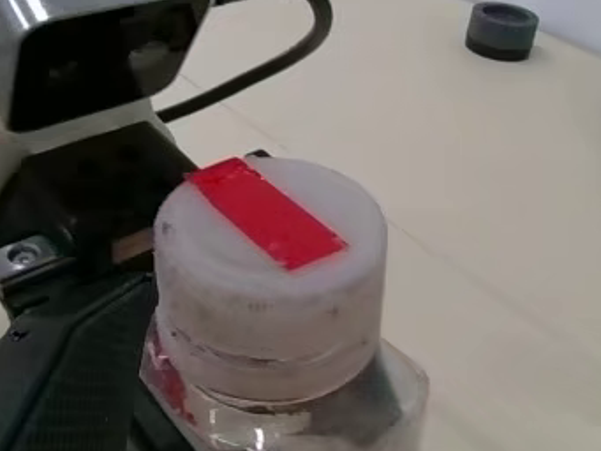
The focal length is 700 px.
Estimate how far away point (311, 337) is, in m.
0.11
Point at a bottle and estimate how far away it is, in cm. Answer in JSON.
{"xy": [270, 365], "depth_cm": 10.9}
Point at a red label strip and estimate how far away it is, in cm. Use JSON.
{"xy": [274, 221], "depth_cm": 11.9}
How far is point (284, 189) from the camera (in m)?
0.13
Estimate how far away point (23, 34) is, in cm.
11.8
